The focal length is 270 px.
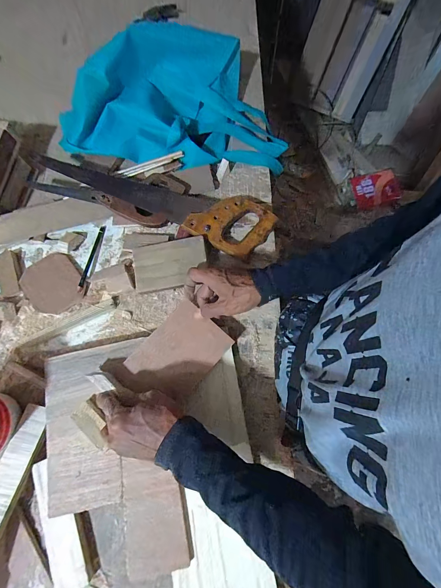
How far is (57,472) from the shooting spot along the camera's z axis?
373 millimetres

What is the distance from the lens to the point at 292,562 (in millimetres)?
257

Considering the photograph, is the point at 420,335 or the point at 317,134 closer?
the point at 420,335

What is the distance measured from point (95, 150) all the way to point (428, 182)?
4.918 ft

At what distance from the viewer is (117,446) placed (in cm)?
30.5

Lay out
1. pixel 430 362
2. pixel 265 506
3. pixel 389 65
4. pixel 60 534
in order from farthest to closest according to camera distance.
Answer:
pixel 389 65 > pixel 60 534 > pixel 265 506 > pixel 430 362

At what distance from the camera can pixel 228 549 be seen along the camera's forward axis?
365 millimetres

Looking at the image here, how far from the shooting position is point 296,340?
40.1 cm

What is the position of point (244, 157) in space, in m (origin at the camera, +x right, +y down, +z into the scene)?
(0.047, -0.274, 0.537)

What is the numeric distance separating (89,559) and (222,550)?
0.183 metres

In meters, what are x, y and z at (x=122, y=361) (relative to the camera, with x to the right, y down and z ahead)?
(-0.151, 0.105, 0.413)

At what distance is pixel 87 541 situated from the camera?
14.70 inches

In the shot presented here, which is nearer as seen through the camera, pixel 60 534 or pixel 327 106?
pixel 60 534

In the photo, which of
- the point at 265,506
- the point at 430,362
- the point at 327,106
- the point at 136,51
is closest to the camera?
the point at 430,362

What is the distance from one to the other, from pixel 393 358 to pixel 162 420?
0.245 m

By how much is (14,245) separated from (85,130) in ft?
0.861

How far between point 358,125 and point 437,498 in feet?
5.953

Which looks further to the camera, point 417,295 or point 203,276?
point 203,276

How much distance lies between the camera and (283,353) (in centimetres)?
40.4

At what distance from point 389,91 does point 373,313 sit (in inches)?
67.82

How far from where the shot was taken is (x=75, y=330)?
1.517ft

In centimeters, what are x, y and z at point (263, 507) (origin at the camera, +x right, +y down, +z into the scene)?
(4.5, 21.9, 27.5)

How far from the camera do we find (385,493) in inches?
7.20
